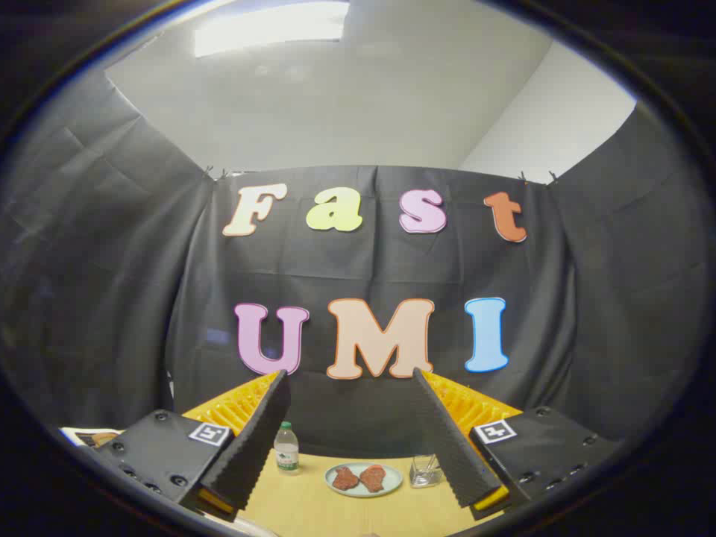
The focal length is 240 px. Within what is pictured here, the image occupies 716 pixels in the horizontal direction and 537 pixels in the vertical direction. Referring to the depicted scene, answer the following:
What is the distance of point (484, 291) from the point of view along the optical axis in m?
0.792

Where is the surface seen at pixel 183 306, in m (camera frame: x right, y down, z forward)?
(-0.696, 0.164, 0.785)

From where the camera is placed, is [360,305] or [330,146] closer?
[360,305]

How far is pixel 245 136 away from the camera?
79.82 inches

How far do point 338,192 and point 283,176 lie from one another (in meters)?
0.327

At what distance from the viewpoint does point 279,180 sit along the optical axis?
1073mm

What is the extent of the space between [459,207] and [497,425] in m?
1.027

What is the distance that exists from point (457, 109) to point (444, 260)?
2.131m

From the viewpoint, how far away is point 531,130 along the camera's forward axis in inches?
50.16

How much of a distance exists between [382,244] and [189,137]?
268.6 centimetres

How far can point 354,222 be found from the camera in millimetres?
932

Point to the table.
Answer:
[321, 507]

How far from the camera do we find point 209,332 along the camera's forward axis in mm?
772

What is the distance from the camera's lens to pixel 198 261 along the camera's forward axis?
89.1 cm

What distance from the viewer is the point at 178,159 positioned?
85.9cm

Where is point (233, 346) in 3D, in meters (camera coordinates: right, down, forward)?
(-0.444, 0.314, 0.750)

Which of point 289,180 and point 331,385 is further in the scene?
point 289,180

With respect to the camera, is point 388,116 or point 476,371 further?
point 388,116
